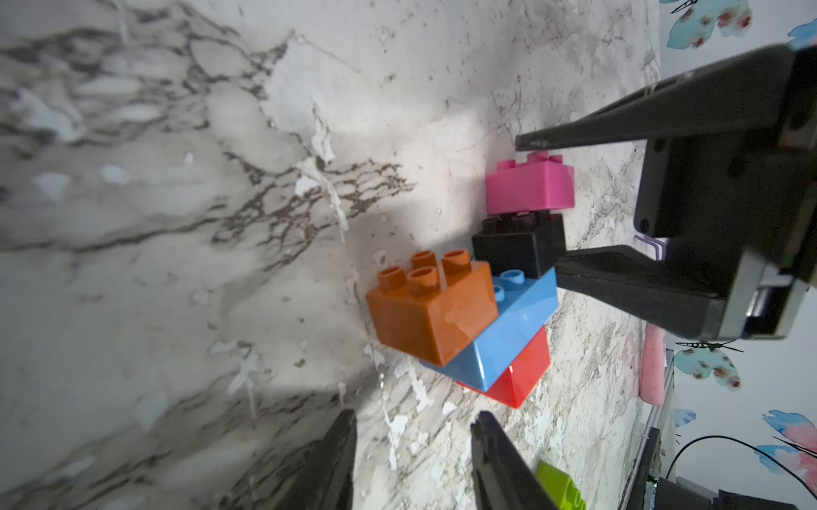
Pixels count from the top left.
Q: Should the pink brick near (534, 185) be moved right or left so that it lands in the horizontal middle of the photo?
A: Left.
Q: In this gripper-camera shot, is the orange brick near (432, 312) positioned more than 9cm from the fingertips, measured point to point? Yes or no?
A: No.
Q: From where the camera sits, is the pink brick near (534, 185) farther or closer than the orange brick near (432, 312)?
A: Farther.
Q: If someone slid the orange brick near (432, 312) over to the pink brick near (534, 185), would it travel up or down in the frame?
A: Up.
